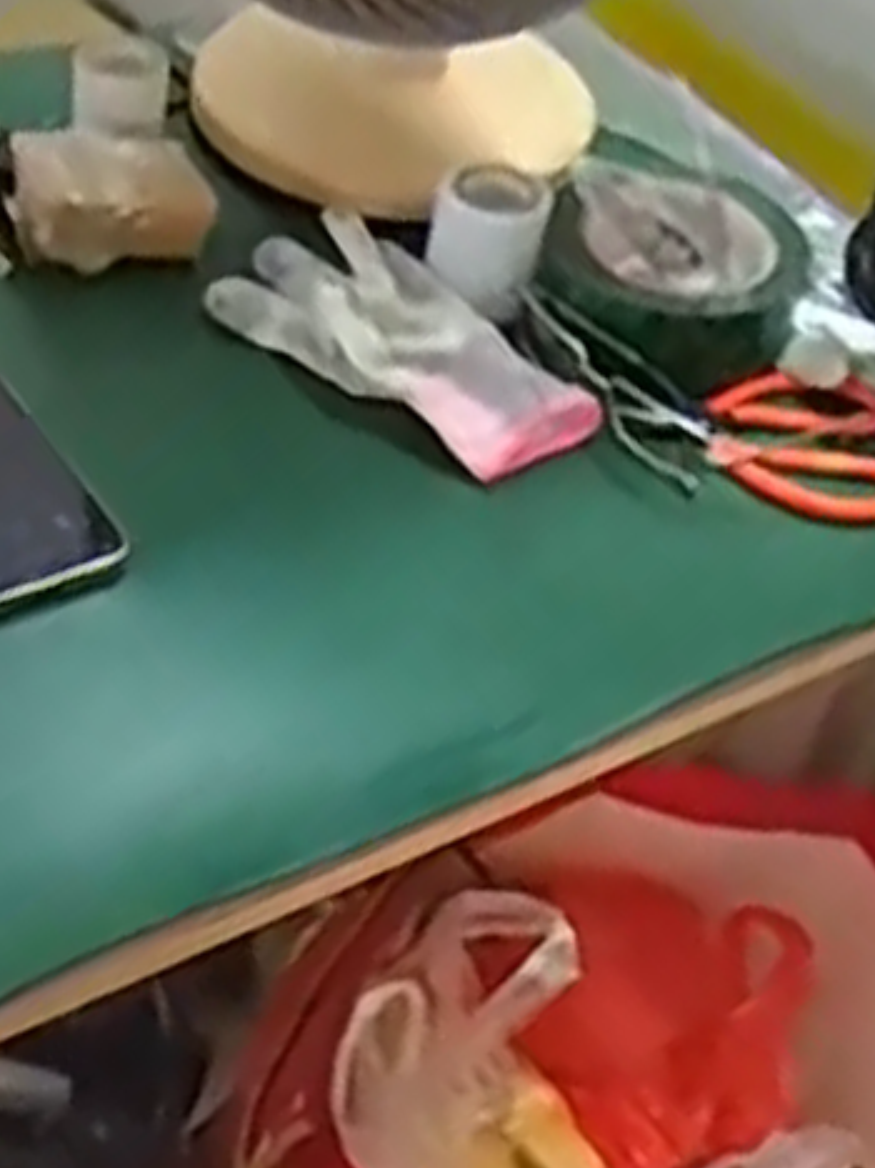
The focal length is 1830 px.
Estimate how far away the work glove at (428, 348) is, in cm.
74.4
